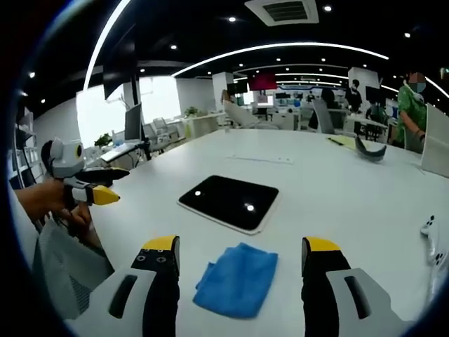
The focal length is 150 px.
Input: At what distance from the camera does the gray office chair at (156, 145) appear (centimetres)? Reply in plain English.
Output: Approximately 295.8cm.
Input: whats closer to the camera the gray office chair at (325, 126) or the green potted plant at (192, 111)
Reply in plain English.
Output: That's the gray office chair.
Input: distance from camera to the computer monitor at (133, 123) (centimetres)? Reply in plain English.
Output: Roughly 77.5cm from the viewpoint.
